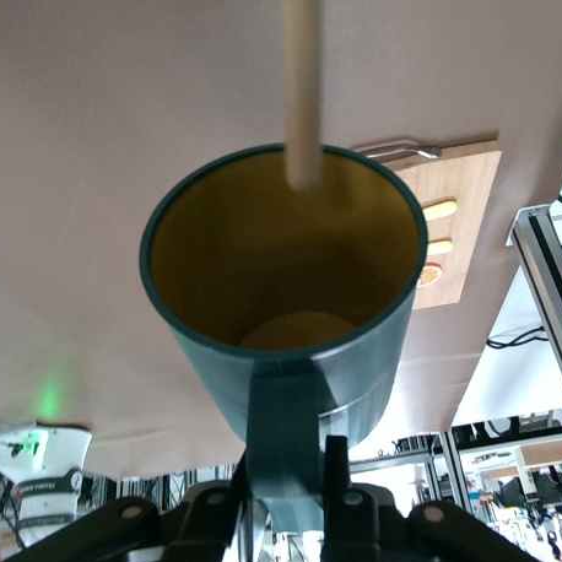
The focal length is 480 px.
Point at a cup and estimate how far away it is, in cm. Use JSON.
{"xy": [280, 313], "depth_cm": 21.8}
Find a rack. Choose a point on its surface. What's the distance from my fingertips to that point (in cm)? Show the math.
Where the fingertips would meet: at (296, 479), depth ≈ 16.4 cm
Rack: at (304, 92), depth ≈ 39.1 cm
Forward = object depth - fingertip depth = 39.1 - 16.4 = 22.7 cm
Right of the fingertips ≈ -0.8 cm
Down from the fingertips ≈ -23.3 cm
Straight-line distance = sqrt(forward^2 + right^2 + down^2) = sqrt(22.7^2 + (-0.8)^2 + (-23.3)^2) = 32.5 cm
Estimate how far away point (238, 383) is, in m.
0.124
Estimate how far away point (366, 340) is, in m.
0.120
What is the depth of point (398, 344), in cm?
14.2
